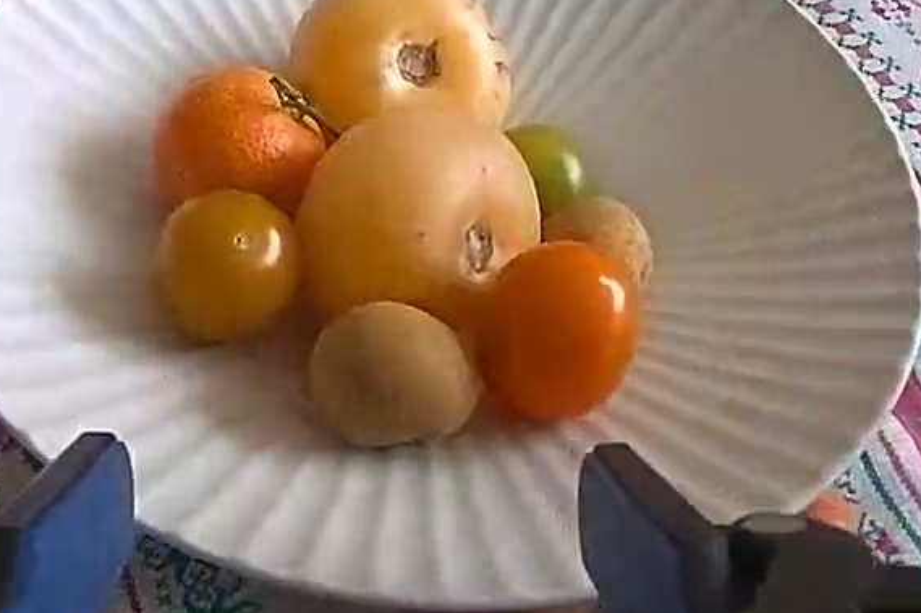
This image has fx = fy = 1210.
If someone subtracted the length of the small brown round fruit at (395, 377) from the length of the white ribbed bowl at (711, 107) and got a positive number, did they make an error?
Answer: No.
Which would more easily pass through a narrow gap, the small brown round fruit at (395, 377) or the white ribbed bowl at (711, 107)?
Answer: The small brown round fruit.
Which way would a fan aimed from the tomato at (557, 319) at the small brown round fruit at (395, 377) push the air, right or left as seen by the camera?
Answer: Left.
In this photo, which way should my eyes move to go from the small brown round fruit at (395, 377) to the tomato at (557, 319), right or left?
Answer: Right.
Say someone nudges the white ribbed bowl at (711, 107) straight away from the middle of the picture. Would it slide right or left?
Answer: Right.
